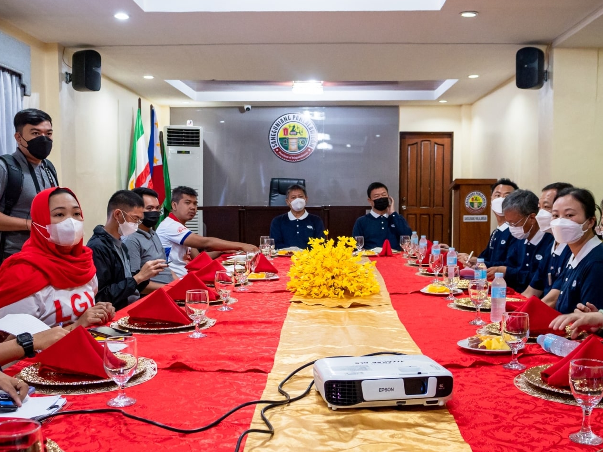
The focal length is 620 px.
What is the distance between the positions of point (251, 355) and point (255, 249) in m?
3.15

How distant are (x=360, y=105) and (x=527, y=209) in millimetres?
6074

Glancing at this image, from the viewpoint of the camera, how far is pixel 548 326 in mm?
1926

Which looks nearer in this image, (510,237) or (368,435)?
(368,435)

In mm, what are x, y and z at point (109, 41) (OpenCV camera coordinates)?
(-1774, -1707, 5829)

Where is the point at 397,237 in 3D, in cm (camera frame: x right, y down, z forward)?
(101, 12, 641)

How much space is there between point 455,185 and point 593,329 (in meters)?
5.76

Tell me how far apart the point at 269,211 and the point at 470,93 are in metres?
3.31

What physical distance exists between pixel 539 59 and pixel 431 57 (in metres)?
1.08

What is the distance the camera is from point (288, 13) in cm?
492

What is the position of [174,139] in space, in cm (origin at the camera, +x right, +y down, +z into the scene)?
(-188, -129, 932)

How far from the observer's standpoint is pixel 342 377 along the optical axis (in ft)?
4.33

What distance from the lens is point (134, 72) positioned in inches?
283

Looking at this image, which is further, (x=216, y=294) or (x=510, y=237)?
(x=510, y=237)

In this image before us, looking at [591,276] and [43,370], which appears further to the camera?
[591,276]

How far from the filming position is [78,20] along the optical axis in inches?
202

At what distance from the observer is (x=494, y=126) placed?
816 cm

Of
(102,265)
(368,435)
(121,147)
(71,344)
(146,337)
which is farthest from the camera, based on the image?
(121,147)

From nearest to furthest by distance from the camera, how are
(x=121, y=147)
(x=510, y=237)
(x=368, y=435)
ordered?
(x=368, y=435), (x=510, y=237), (x=121, y=147)

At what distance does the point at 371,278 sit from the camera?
9.35ft

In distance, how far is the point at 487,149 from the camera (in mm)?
8514

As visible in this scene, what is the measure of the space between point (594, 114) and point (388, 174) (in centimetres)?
401

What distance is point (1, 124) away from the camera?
5.09 meters
